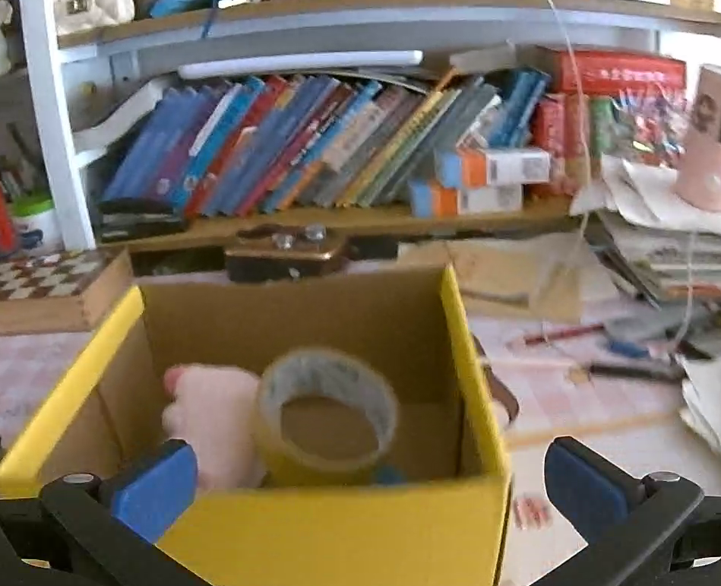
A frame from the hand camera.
depth reading for the point at (531,285) - 595 mm
camera-to-point at (567,31) distance - 803 mm
depth reading for the point at (210,258) - 743 mm
